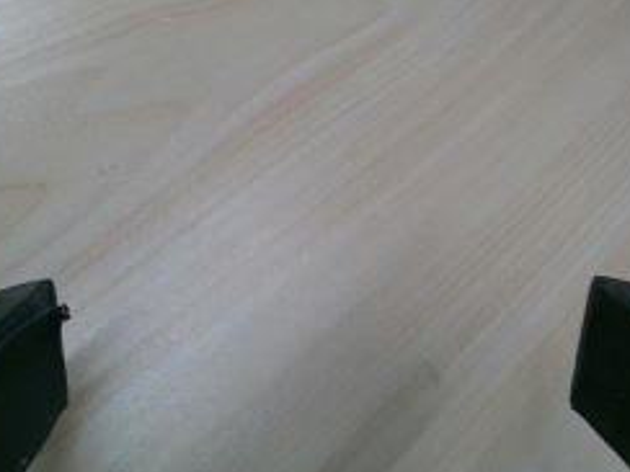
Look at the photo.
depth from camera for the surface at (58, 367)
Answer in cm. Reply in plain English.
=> Seen from the camera, the surface at (58, 367) lies at a depth of 8.4 cm.
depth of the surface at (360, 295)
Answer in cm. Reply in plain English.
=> The z-distance from the camera to the surface at (360, 295) is 12.9 cm.
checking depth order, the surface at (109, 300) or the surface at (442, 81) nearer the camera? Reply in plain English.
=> Of the surface at (109, 300) and the surface at (442, 81), the lower depth value goes to the surface at (109, 300).
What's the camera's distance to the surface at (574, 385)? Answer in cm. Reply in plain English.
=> The camera is separated from the surface at (574, 385) by 9.7 cm.
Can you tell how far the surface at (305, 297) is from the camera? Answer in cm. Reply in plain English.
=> The surface at (305, 297) is at a depth of 12.5 cm.
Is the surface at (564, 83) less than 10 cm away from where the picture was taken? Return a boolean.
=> false
